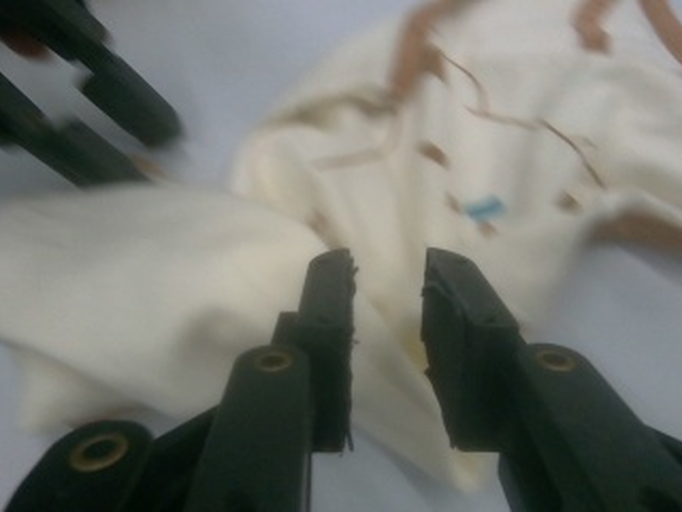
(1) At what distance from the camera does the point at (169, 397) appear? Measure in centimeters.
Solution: About 12.9 centimeters
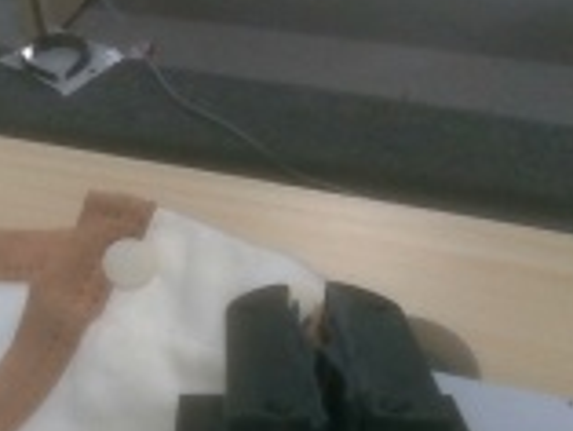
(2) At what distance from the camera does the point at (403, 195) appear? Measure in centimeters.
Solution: About 135.6 centimeters
